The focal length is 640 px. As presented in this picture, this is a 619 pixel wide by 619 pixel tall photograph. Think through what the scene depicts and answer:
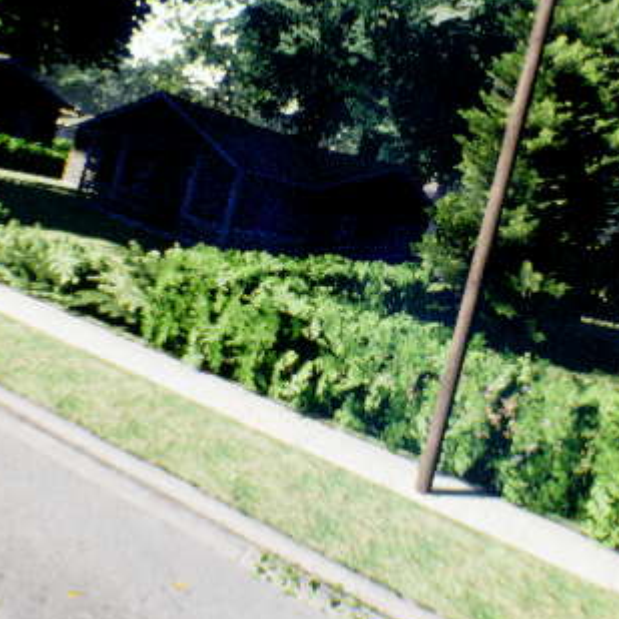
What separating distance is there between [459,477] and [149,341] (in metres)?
6.12

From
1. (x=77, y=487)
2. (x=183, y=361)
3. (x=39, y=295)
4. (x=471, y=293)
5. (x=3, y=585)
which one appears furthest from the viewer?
(x=39, y=295)

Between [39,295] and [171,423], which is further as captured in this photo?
[39,295]

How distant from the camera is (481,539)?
7.47 meters

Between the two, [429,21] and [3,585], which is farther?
[429,21]

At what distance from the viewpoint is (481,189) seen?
19.9m

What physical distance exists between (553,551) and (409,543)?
6.08ft

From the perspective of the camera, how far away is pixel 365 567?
21.1 feet

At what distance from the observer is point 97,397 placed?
8.94 m

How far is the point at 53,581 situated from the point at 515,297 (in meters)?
16.2

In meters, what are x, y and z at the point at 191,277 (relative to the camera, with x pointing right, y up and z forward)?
(-2.33, 0.76, 13.49)

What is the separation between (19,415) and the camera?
823cm

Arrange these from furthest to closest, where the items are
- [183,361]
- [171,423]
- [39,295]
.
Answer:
1. [39,295]
2. [183,361]
3. [171,423]

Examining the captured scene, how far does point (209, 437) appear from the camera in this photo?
851 centimetres

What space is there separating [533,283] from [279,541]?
561 inches

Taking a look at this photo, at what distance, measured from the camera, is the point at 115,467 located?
24.7 ft

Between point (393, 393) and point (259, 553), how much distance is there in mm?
3438

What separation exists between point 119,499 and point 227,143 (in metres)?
20.4

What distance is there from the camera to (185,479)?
7334mm

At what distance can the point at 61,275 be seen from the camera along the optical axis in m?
12.9

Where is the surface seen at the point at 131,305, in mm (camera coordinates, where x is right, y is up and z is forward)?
(-3267, 195, 12723)

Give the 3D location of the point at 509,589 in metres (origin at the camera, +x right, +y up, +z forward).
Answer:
(1.99, -2.66, 6.60)

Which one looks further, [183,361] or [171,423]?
[183,361]
